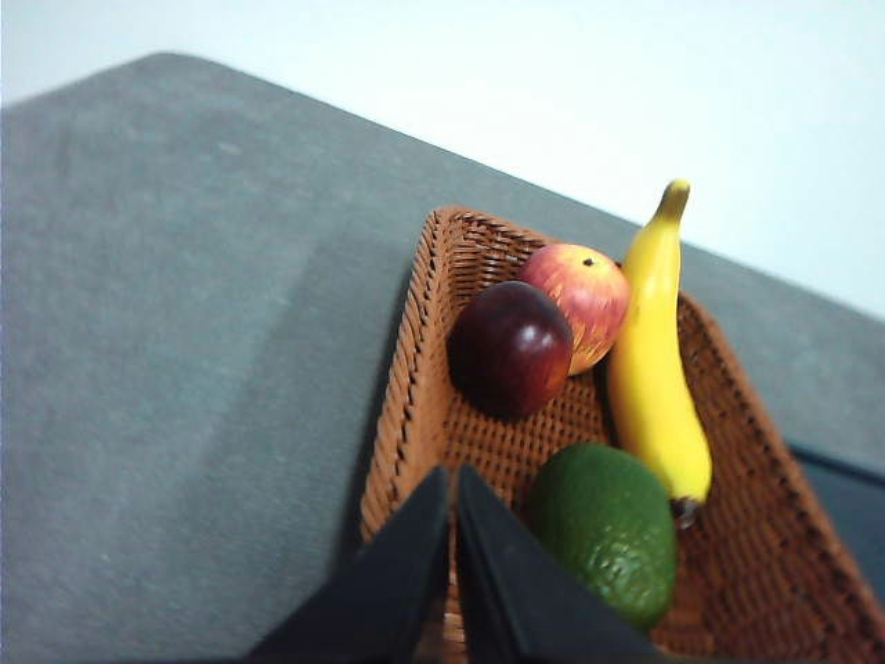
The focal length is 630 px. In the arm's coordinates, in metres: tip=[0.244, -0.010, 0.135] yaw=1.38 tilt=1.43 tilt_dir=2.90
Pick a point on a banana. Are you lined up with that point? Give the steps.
Banana: at (650, 360)
Where the gripper would land if lowered vertically: below the picture
Error right in the picture ≈ 0.136 m
Error up in the picture ≈ 0.203 m
Picture right, in the arm's axes = (cos(yaw), sin(yaw)) = (cos(1.38), sin(1.38)) = (0.190, 0.982)
Picture up, in the arm's axes = (-sin(yaw), cos(yaw)) = (-0.982, 0.190)
Move = error right * picture right + error up * picture up = 0.136 * (0.190, 0.982) + 0.203 * (-0.982, 0.190) = (-0.174, 0.172) m
New position = tip + move = (0.244, -0.010) + (-0.174, 0.172) = (0.070, 0.162) m
Distance to move = sqrt((-0.174)^2 + 0.172^2) = 0.245 m
Lined up (within 0.02 m)? 0.245 >= 0.02, so no
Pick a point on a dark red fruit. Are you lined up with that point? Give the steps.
Dark red fruit: at (510, 350)
Where the gripper would land if lowered vertically: below the picture
Error right in the picture ≈ 0.049 m
Error up in the picture ≈ 0.162 m
Picture right, in the arm's axes = (cos(yaw), sin(yaw)) = (cos(1.38), sin(1.38)) = (0.190, 0.982)
Picture up, in the arm's axes = (-sin(yaw), cos(yaw)) = (-0.982, 0.190)
Move = error right * picture right + error up * picture up = 0.049 * (0.190, 0.982) + 0.162 * (-0.982, 0.190) = (-0.150, 0.079) m
New position = tip + move = (0.244, -0.010) + (-0.150, 0.079) = (0.094, 0.069) m
Distance to move = sqrt((-0.150)^2 + 0.079^2) = 0.170 m
Lined up (within 0.02 m)? 0.170 >= 0.02, so no
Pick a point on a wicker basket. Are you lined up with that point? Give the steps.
Wicker basket: at (416, 417)
Where the gripper would land if lowered vertically: below the picture
Error right in the picture ≈ 0.005 m
Error up in the picture ≈ 0.085 m
Picture right, in the arm's axes = (cos(yaw), sin(yaw)) = (cos(1.38), sin(1.38)) = (0.190, 0.982)
Picture up, in the arm's axes = (-sin(yaw), cos(yaw)) = (-0.982, 0.190)
Move = error right * picture right + error up * picture up = 0.005 * (0.190, 0.982) + 0.085 * (-0.982, 0.190) = (-0.083, 0.021) m
New position = tip + move = (0.244, -0.010) + (-0.083, 0.021) = (0.161, 0.011) m
Distance to move = sqrt((-0.083)^2 + 0.021^2) = 0.086 m
Lined up (within 0.02 m)? 0.086 >= 0.02, so no
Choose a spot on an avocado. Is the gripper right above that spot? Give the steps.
Avocado: at (604, 529)
Where the gripper would land if lowered vertically: below the picture
Error right in the picture ≈ 0.078 m
Error up in the picture ≈ 0.065 m
Picture right, in the arm's axes = (cos(yaw), sin(yaw)) = (cos(1.38), sin(1.38)) = (0.190, 0.982)
Picture up, in the arm's axes = (-sin(yaw), cos(yaw)) = (-0.982, 0.190)
Move = error right * picture right + error up * picture up = 0.078 * (0.190, 0.982) + 0.065 * (-0.982, 0.190) = (-0.049, 0.089) m
New position = tip + move = (0.244, -0.010) + (-0.049, 0.089) = (0.195, 0.079) m
Distance to move = sqrt((-0.049)^2 + 0.089^2) = 0.102 m
Lined up (within 0.02 m)? 0.102 >= 0.02, so no
